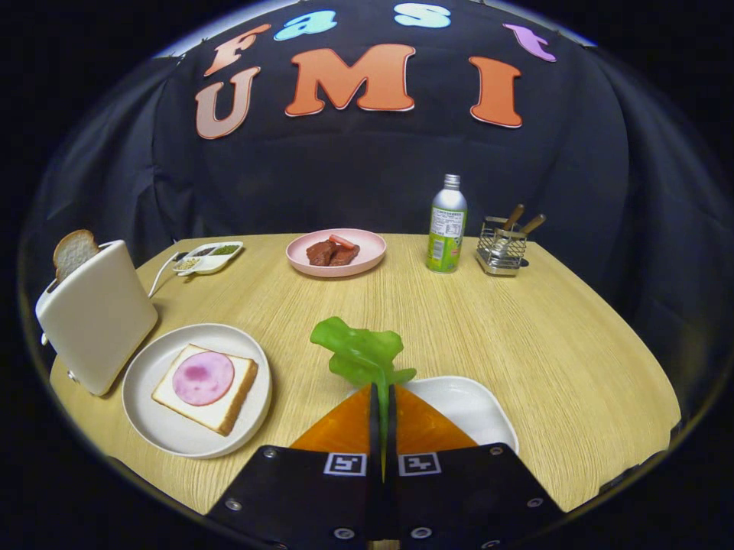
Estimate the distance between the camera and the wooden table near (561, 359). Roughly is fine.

232mm

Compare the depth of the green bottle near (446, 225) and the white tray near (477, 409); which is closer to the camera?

the white tray

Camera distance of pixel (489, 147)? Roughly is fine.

561mm

